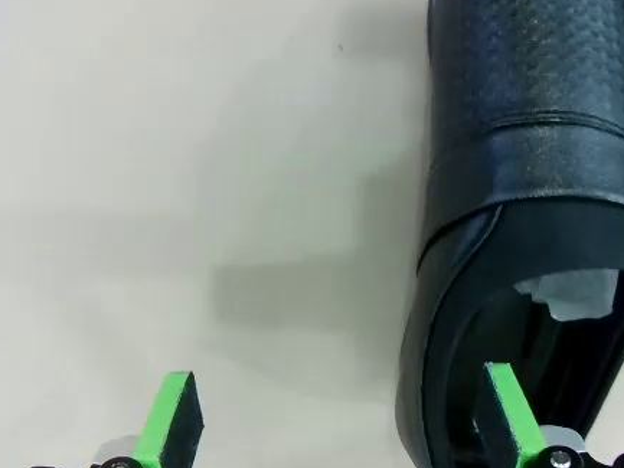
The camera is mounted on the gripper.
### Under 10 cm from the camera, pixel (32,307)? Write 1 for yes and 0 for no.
0

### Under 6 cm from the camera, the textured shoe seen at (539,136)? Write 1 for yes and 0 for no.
0

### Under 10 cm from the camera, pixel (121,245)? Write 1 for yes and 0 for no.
0

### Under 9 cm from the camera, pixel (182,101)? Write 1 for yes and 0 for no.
0

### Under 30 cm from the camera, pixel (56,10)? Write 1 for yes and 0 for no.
1

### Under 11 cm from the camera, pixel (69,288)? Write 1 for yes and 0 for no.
0

